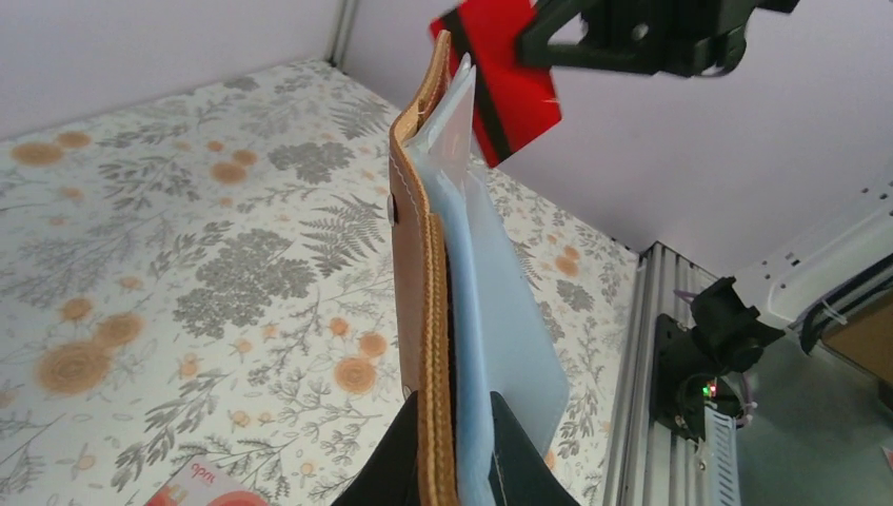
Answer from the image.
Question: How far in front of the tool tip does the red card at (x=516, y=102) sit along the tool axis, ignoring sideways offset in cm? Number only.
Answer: 18.0

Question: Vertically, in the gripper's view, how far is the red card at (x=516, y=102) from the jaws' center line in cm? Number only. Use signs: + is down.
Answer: -4.1

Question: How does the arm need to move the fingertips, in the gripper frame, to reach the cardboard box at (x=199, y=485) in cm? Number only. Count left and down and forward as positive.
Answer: (+18.5, +22.0, +15.1)

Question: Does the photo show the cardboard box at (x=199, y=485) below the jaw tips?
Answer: yes

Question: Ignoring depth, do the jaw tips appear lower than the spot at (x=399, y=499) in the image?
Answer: no

